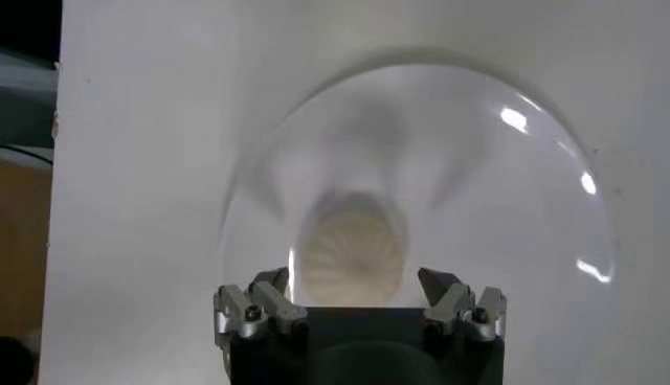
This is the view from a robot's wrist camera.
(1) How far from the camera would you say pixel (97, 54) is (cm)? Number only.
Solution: 26.5
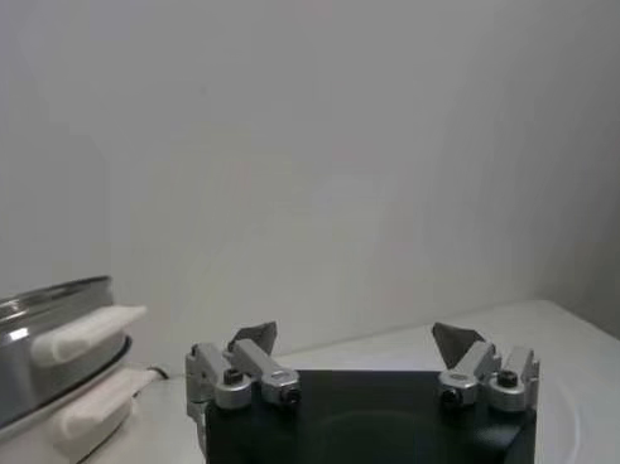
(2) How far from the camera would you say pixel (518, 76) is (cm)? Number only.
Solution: 63.1
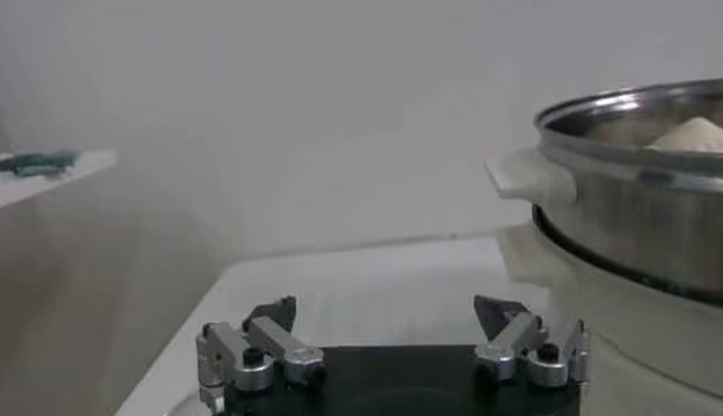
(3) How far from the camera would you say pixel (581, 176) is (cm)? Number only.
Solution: 25.4
